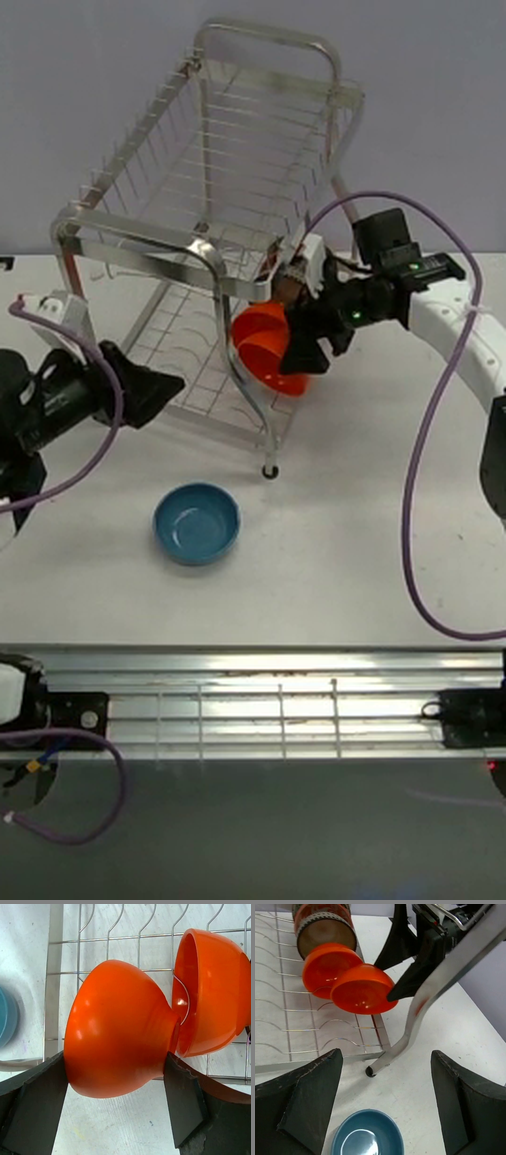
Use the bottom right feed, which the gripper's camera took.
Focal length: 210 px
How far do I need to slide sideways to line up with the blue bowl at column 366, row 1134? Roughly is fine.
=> Left: 4 centimetres
